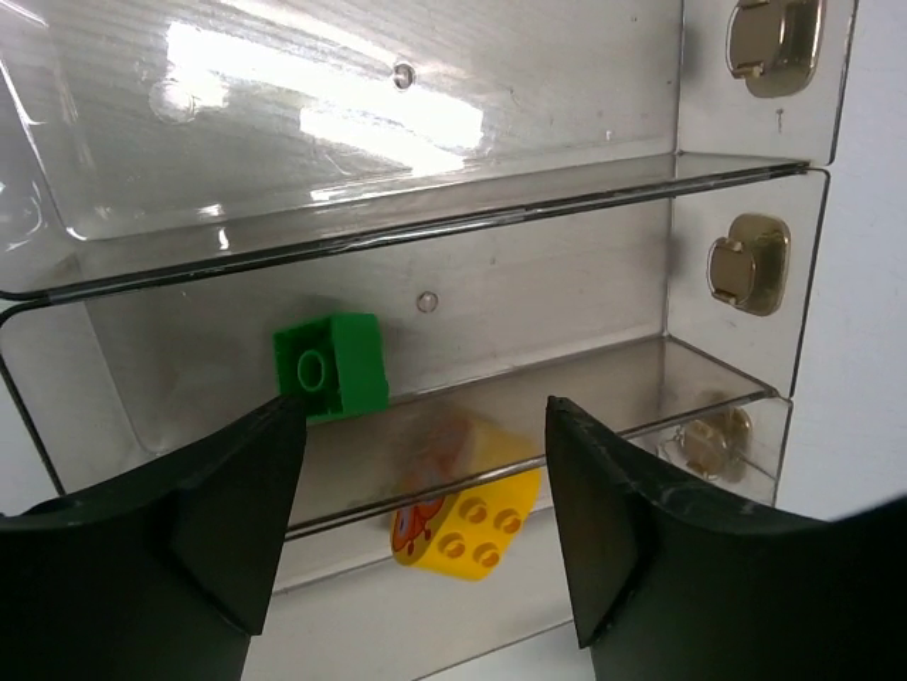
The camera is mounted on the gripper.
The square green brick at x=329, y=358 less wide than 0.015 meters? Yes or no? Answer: no
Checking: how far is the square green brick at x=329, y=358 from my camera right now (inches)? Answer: approximately 6.8 inches
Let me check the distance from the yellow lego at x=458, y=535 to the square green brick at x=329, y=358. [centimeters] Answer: approximately 8.4 centimeters
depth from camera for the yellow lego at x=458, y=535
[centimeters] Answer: approximately 20.5 centimeters
